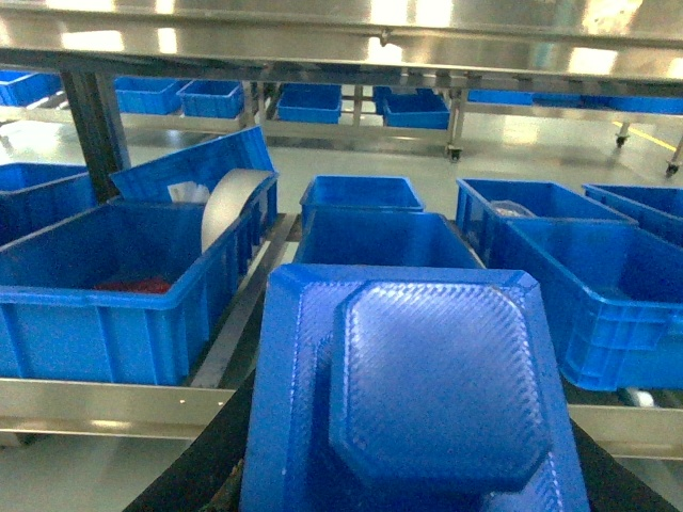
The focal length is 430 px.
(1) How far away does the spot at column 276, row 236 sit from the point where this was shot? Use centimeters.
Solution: Approximately 130.6cm.
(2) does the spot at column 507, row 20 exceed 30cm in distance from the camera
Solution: Yes
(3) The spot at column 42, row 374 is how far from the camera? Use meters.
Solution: Depth: 0.625m.
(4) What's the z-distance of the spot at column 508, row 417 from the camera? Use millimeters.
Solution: That's 62mm.
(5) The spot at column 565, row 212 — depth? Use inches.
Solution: Its depth is about 54.0in.
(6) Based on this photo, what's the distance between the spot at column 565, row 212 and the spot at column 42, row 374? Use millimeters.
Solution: approx 1393mm
